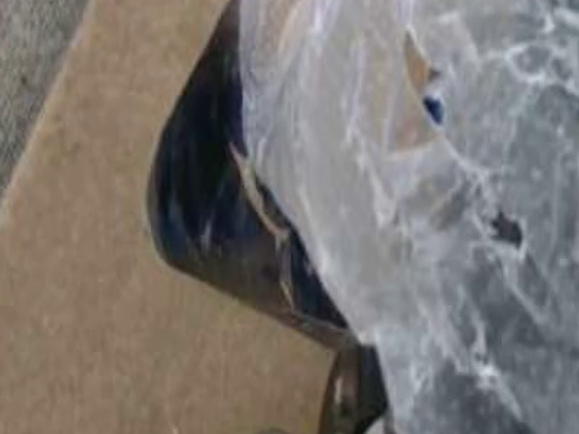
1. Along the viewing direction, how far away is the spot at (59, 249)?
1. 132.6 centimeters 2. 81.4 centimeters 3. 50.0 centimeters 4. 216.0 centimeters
3. 50.0 centimeters
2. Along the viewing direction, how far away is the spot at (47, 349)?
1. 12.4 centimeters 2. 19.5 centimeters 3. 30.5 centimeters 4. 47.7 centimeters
4. 47.7 centimeters
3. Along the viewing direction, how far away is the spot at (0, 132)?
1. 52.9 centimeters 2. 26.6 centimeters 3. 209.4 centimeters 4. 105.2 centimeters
1. 52.9 centimeters
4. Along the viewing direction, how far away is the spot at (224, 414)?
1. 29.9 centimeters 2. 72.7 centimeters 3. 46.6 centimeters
3. 46.6 centimeters
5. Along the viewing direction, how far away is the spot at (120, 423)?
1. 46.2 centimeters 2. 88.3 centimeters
1. 46.2 centimeters
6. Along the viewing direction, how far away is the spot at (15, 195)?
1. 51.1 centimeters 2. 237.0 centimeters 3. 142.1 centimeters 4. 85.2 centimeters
1. 51.1 centimeters
